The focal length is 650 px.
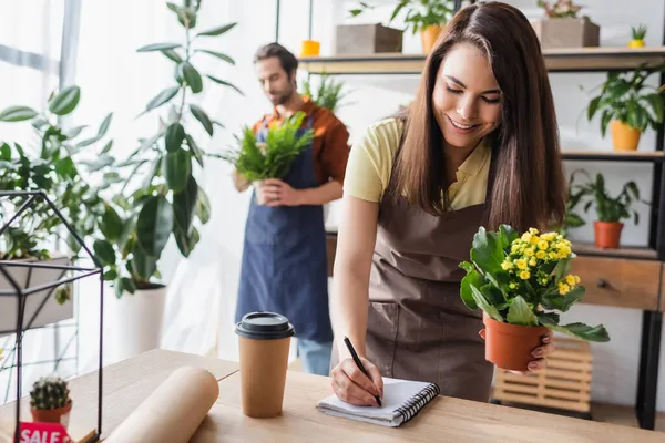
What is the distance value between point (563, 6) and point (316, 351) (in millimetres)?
1985

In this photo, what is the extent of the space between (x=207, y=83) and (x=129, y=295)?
1270 millimetres

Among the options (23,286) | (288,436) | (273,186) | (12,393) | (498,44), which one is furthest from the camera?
(273,186)

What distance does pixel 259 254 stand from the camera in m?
2.89

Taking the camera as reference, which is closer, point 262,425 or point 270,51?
point 262,425

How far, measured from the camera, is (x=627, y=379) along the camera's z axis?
3.40m

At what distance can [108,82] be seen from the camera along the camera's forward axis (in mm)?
2797

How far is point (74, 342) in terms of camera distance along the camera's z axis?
9.12 ft

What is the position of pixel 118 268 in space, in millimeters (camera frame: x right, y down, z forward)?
(-920, 202, 2793)

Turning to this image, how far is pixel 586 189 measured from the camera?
321 centimetres

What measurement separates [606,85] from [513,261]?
2.45 metres

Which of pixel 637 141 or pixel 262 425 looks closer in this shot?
pixel 262 425

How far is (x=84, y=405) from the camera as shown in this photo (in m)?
1.01

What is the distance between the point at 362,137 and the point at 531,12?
7.75 feet

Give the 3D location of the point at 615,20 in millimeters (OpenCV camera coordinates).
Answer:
(1433, -1018, 3295)

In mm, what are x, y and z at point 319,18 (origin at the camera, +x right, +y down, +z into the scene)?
(-74, -1179, 3775)

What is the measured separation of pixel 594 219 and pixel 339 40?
1589 mm

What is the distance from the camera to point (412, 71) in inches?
141

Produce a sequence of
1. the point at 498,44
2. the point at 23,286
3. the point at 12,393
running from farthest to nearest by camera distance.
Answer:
the point at 12,393, the point at 23,286, the point at 498,44

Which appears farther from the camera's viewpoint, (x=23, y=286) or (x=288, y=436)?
(x=23, y=286)

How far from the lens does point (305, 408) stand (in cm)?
105

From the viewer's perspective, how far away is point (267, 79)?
2.86m

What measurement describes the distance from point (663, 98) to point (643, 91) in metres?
0.21
